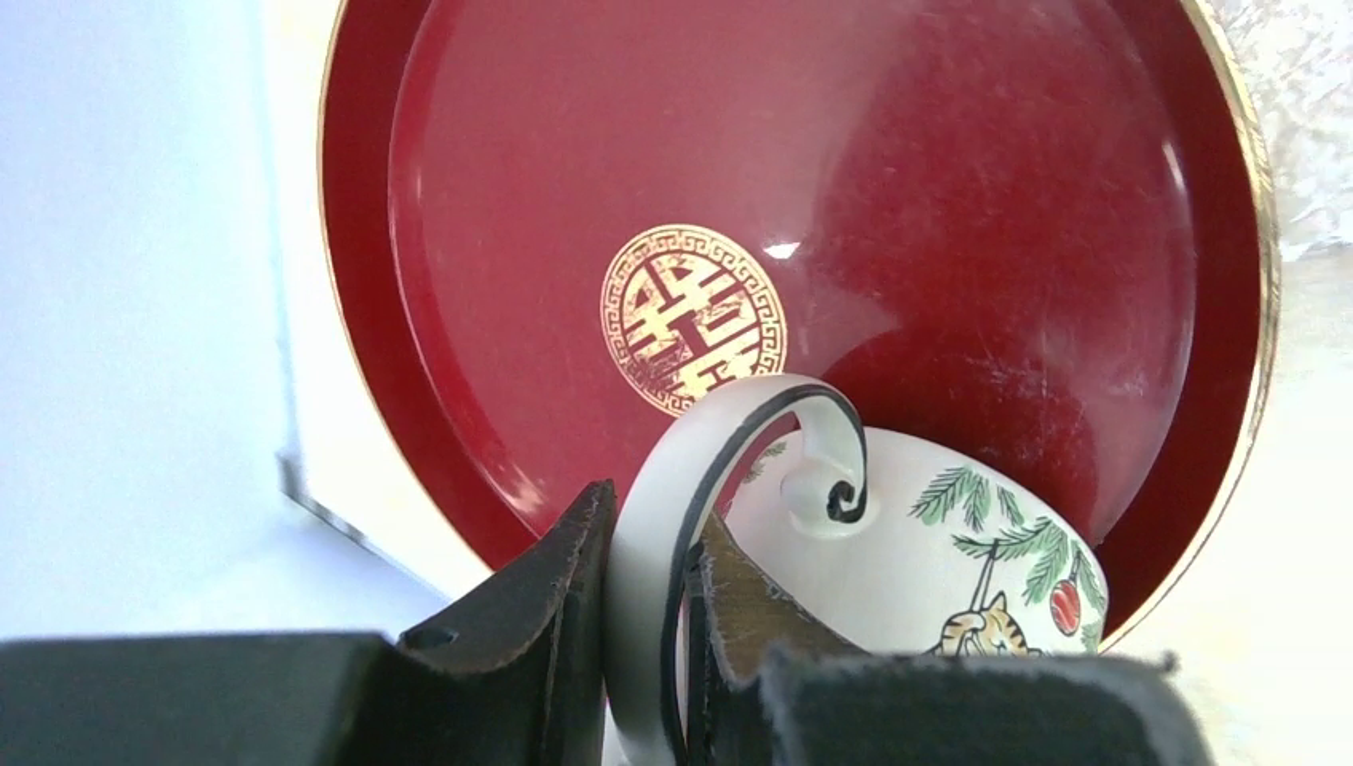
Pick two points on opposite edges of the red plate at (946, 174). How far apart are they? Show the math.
Actual span ≈ 28.9 cm
Opposite edges: (345, 311), (1264, 311)
Apparent span = 1264 - 345 = 919 px
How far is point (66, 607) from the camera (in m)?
0.346
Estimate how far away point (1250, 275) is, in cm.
14.5
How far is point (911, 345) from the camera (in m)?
0.200
